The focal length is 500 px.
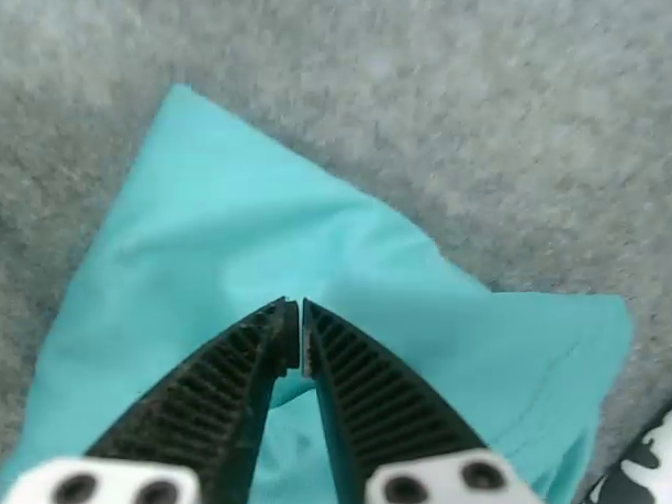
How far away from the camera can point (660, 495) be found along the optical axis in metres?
0.181

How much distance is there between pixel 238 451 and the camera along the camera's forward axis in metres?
0.090

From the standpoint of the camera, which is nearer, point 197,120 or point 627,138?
point 197,120

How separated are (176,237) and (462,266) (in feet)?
0.313

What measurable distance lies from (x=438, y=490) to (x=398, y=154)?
11.1cm

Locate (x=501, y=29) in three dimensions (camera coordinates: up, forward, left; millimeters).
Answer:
(69, 154, -51)

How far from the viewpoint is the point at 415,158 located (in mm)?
163

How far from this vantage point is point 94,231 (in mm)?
164

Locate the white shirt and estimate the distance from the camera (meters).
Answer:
[653, 467], 0.179 meters

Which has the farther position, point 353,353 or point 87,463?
point 353,353

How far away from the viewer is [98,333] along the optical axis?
0.472ft

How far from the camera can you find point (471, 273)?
0.571 feet

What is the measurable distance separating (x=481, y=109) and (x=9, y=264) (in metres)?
0.164

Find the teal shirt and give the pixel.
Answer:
(258, 242)

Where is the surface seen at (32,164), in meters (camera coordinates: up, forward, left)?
(0.028, 0.158, 0.097)

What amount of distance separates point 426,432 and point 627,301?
4.98 inches

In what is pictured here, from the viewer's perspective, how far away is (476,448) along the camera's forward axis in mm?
84

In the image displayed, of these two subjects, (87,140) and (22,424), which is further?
(22,424)

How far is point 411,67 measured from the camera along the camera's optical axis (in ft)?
0.511
